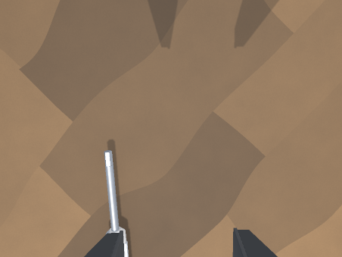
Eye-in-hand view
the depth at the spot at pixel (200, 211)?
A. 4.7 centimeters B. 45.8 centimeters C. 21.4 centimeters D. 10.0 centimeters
C. 21.4 centimeters
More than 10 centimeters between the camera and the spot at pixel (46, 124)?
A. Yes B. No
A. Yes
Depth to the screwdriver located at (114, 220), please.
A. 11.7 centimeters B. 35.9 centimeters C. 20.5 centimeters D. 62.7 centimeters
C. 20.5 centimeters
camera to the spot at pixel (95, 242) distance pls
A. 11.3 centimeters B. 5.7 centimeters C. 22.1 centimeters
C. 22.1 centimeters
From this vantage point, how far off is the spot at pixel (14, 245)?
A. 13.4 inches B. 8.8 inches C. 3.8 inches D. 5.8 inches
B. 8.8 inches
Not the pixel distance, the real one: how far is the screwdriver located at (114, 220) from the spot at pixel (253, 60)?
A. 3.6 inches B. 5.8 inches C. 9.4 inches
B. 5.8 inches
